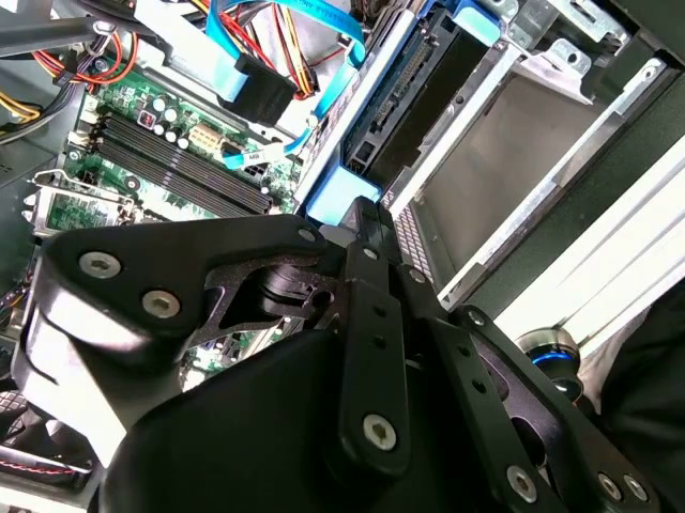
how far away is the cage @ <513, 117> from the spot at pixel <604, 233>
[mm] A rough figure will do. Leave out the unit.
182
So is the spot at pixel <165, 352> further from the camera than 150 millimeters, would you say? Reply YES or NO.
NO
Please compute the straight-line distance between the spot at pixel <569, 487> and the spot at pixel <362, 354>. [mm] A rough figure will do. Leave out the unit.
51
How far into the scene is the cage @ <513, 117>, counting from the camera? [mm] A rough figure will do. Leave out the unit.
257
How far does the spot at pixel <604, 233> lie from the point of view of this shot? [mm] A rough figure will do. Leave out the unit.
370
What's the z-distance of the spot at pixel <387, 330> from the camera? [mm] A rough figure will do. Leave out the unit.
89
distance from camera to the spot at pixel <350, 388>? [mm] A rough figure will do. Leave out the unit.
70
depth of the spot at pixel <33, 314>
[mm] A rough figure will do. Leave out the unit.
69
